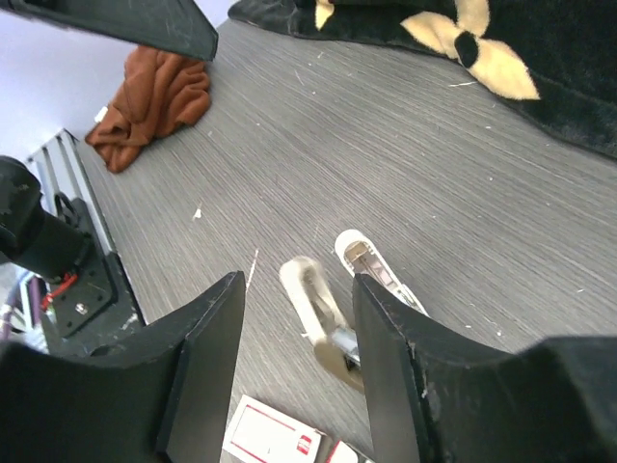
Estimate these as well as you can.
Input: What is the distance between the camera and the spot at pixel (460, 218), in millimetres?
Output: ~288 mm
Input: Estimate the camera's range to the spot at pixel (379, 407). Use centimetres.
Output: ~10 cm
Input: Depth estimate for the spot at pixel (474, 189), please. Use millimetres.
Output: ~295 mm
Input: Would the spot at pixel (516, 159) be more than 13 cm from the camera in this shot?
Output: Yes
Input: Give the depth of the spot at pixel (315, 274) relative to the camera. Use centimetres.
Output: ~23 cm
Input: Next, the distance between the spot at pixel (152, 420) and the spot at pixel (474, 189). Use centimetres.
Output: ~29 cm
